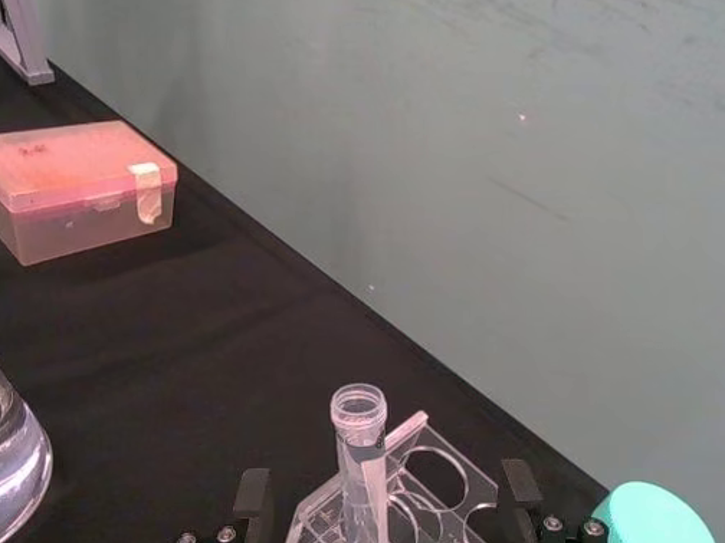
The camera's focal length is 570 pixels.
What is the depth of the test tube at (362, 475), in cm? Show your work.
Actual size ≈ 1.5 cm
Edge pixels: (341, 475), (384, 475)
Size in the image = 384 - 341 = 43 px
Distance from the camera = focal length · actual size / size in the image = 570 · 1.5 / 43 = 19.9 cm
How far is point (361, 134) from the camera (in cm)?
81.7
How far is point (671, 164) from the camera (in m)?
0.566
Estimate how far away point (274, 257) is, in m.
0.448
